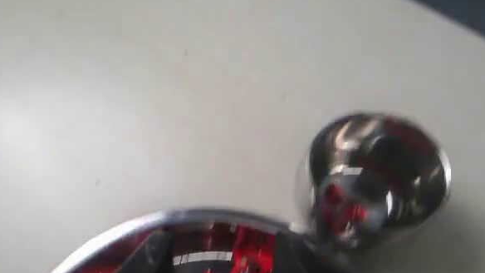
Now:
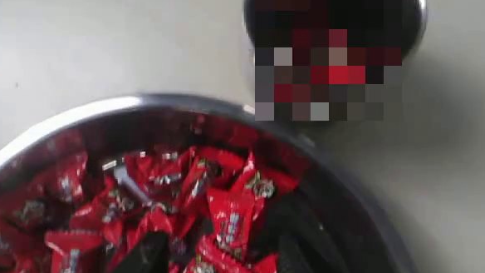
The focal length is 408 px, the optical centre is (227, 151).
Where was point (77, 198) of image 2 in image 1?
out of view
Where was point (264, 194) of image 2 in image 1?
out of view
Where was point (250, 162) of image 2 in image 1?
hidden
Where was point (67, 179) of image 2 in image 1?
hidden
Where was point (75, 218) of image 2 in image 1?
out of view
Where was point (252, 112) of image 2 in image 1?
[293, 225]
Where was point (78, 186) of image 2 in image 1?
out of view
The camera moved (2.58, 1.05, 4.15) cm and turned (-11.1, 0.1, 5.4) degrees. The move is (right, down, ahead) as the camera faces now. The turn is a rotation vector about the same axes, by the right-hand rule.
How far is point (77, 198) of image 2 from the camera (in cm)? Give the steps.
In image 1: out of view, so can't triangulate
Depth by eye ≈ 20.6 cm
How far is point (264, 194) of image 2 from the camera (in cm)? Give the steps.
In image 1: out of view, so can't triangulate
Depth by eye ≈ 20.0 cm
